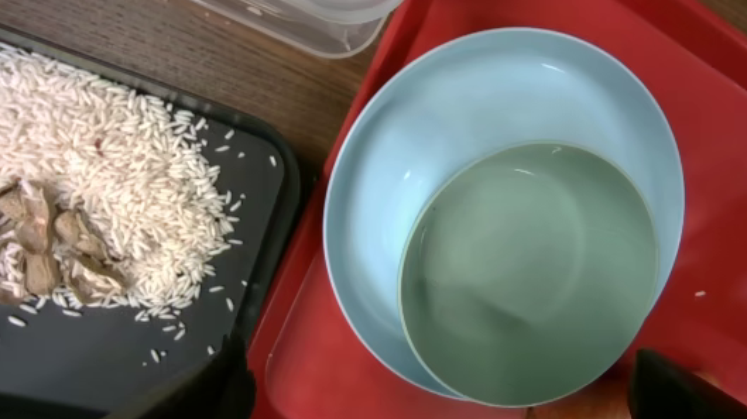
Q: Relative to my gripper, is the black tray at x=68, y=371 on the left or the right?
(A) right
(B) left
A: (B) left
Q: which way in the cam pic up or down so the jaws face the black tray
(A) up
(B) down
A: (B) down
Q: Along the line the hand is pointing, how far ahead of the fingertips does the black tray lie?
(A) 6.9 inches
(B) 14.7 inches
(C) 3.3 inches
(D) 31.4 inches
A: (C) 3.3 inches
